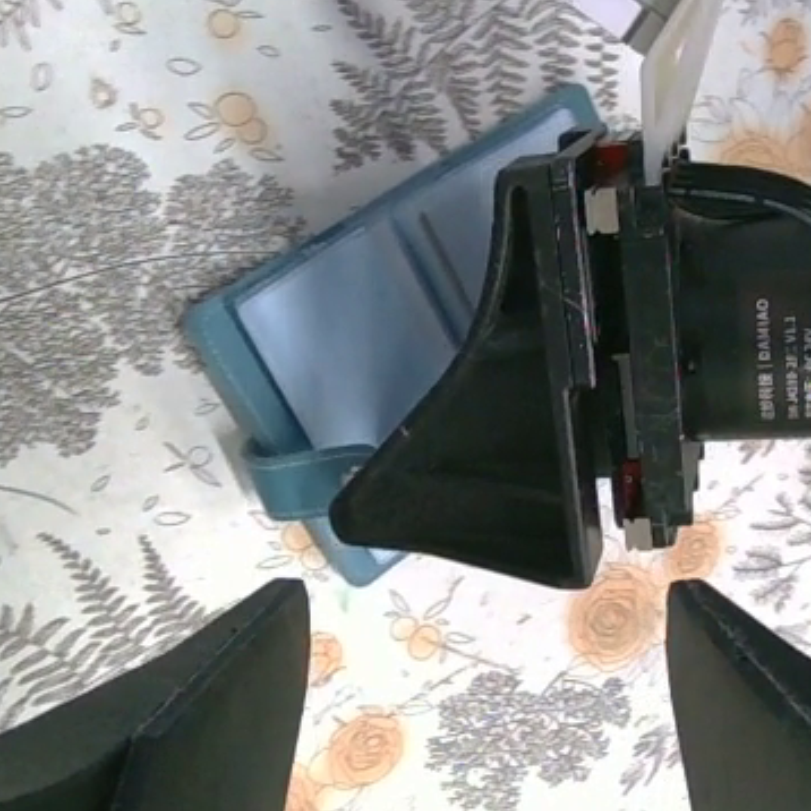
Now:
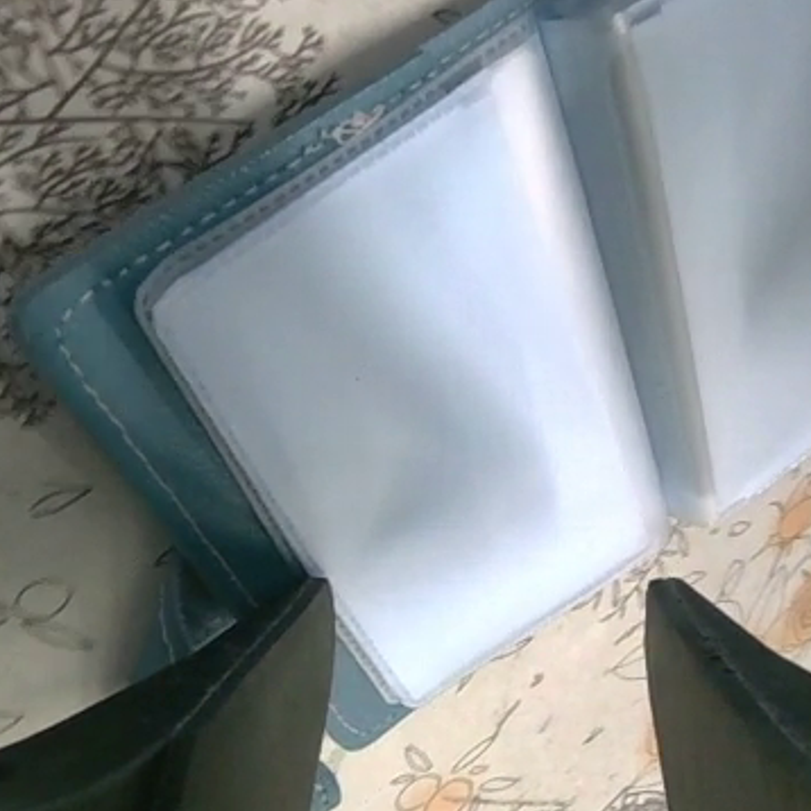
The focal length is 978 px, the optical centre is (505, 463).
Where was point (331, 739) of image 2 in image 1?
[343, 568]
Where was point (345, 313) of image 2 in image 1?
[319, 323]
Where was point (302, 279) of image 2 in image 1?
[299, 307]
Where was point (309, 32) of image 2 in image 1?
[299, 218]
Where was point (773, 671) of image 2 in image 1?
on the gripper
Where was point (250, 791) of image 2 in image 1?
on the gripper
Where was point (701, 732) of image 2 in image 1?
on the gripper
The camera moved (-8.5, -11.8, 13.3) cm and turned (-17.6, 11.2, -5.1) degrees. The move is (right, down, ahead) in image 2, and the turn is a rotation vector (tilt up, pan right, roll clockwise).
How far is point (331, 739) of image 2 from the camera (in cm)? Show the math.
Match in image 1: (343, 568)
Lens distortion: small
Corrected for the turn = (343, 568) rotated by (17.6, -11.2, 5.1) degrees = (136, 236)
Shift in y = 236 - 739 = -503 px
Pixels from centre = 236 - 463 = -227 px
Depth = (focal length * move down - pixels from centre * move ahead) / shift = (978 * (-11.8) - (-227) * 13.3) / (-503) = (-11540.4 - (-3019.1)) / (-503) = -8521.3 / (-503) = 16.9 cm
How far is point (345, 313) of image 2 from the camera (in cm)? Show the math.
Match in image 1: (319, 323)
Lens distortion: small
Corrected for the turn = (319, 323) rotated by (17.6, -11.2, 5.1) degrees = (108, -59)
Shift in y = -59 - 313 = -372 px
Pixels from centre = -59 - 463 = -522 px
Depth = (focal length * move down - pixels from centre * move ahead) / shift = (978 * (-11.8) - (-522) * 13.3) / (-372) = (-11540.4 - (-6942.6)) / (-372) = -4597.8 / (-372) = 12.4 cm
